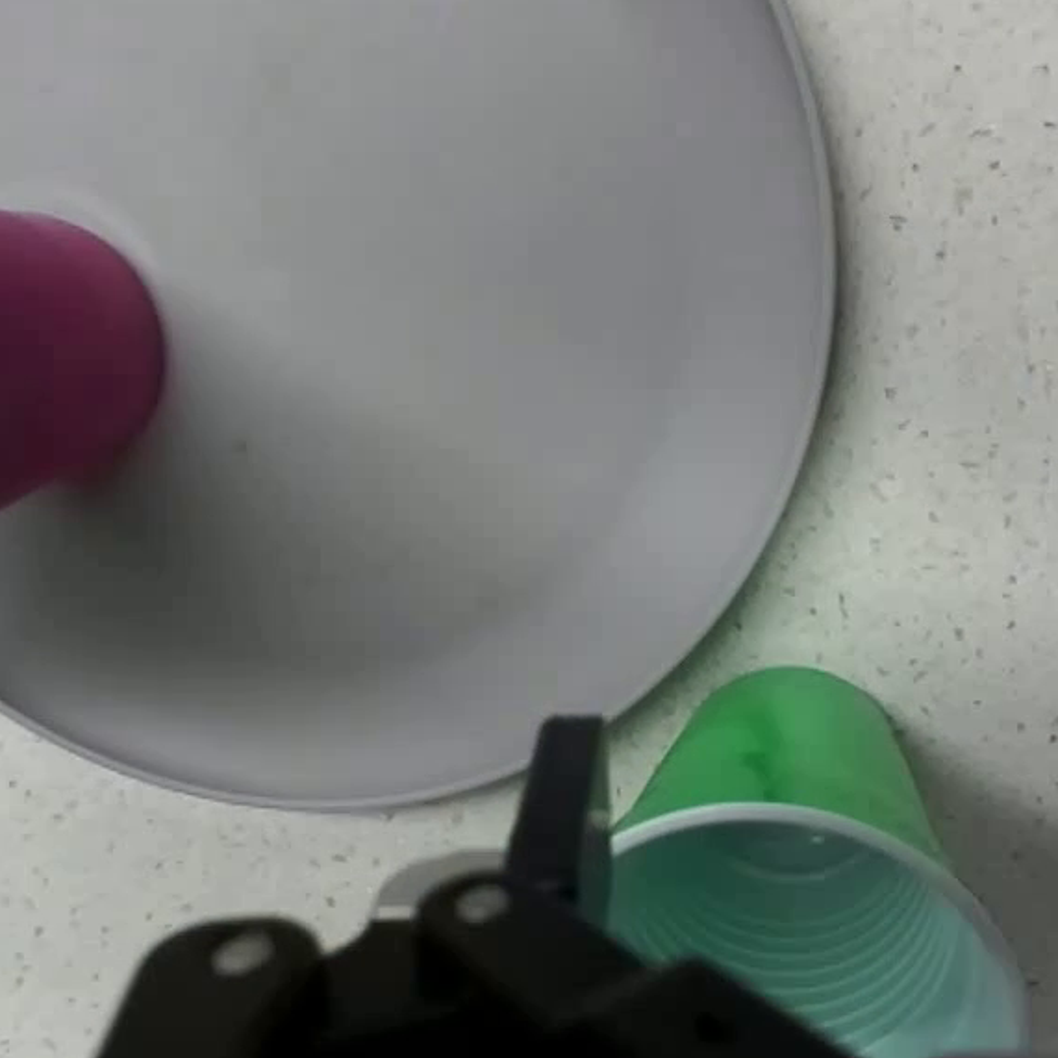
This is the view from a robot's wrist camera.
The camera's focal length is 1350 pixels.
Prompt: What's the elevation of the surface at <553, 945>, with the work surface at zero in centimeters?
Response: About 22.7 centimeters.

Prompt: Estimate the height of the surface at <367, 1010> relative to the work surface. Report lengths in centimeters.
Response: About 22.8 centimeters.

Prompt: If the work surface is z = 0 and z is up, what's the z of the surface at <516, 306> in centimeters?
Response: About 0.0 centimeters.

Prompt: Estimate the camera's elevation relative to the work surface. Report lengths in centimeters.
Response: About 31.9 centimeters.

